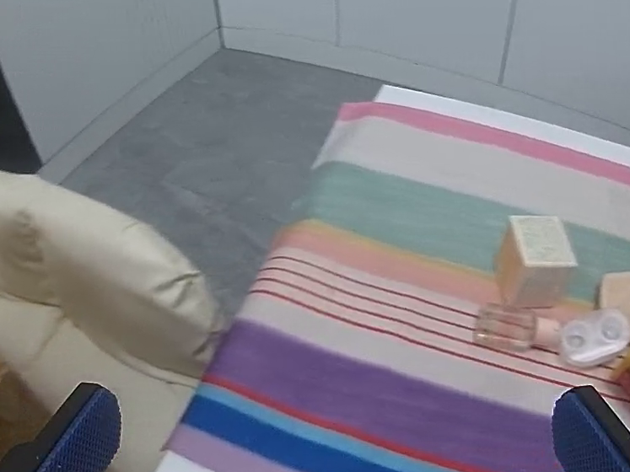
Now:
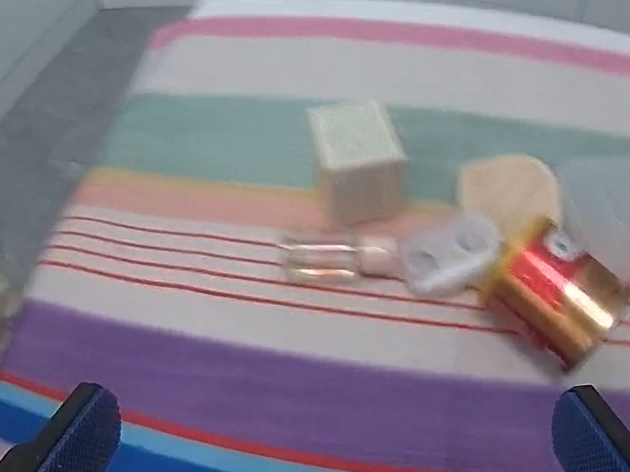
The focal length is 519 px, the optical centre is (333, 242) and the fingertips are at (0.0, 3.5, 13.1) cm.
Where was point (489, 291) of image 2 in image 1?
[620, 370]
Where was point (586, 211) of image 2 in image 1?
out of view
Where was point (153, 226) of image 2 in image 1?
[363, 279]
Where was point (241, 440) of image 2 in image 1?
[439, 457]
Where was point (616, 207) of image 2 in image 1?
out of view
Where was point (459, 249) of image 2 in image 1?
[602, 336]
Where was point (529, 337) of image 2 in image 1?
out of view
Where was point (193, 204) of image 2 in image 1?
[398, 268]
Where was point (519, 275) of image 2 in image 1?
out of view
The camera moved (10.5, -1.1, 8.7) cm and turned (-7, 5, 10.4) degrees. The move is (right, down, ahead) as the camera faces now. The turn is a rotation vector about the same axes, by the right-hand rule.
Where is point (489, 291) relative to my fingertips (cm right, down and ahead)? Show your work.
In image 1: (620, 370)
Lens distortion: too large to triangulate
Depth by eye ≈ 24.3 cm
Right of the camera ≈ 7.5 cm
Down from the camera ≈ 2.4 cm
Offset = (right, down, depth) - fingertips = (7.5, 2.4, 24.3) - (0.0, 3.5, 13.1) = (7.5, -1.1, 11.2) cm
Would the fingertips close on that exact spot? no
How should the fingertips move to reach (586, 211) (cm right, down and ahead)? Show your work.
In image 1: out of view, so can't triangulate
Depth by eye ≈ 27.5 cm
Right of the camera ≈ 14.6 cm
Down from the camera ≈ -1.8 cm
Offset = (right, down, depth) - fingertips = (14.6, -1.8, 27.5) - (0.0, 3.5, 13.1) = (14.6, -5.3, 14.4) cm
Would the fingertips close on that exact spot? no
